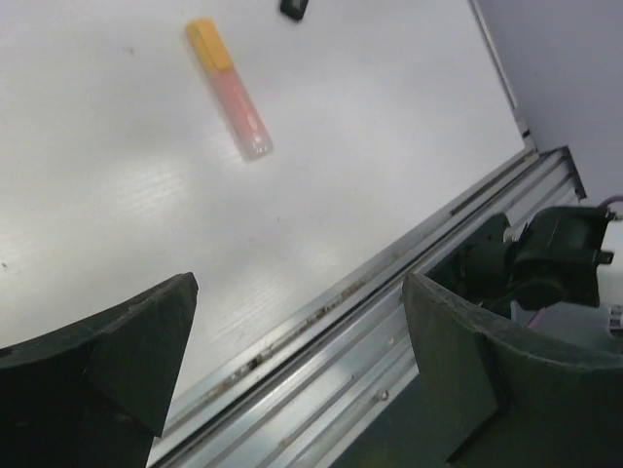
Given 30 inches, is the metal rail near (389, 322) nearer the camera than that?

yes

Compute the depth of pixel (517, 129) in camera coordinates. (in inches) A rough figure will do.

around 21 inches

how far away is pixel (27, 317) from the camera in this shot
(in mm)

around 235 millimeters

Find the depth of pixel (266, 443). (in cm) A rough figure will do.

around 31 centimeters

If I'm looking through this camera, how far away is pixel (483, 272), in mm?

around 396 millimeters

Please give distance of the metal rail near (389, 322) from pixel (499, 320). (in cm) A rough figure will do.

around 30 centimeters

